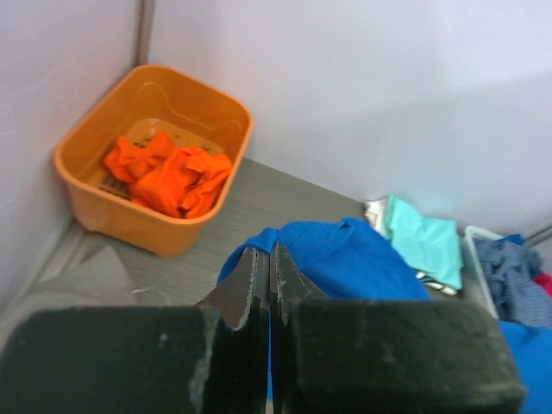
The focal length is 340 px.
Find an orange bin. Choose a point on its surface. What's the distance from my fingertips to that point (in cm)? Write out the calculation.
Where the fingertips would meet: pixel (269, 250), depth ≈ 14.9 cm
Orange bin: pixel (156, 98), depth ≈ 78.4 cm
Ahead = object depth - fingertip depth = 78.4 - 14.9 = 63.5 cm
Right of the fingertips ≈ -27.6 cm
Down from the fingertips ≈ -27.4 cm
Total distance = sqrt(ahead^2 + right^2 + down^2) = sqrt(63.5^2 + (-27.6)^2 + (-27.4)^2) = 74.5 cm
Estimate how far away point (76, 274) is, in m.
0.57
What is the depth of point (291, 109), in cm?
79.8
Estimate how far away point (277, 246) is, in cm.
13.3
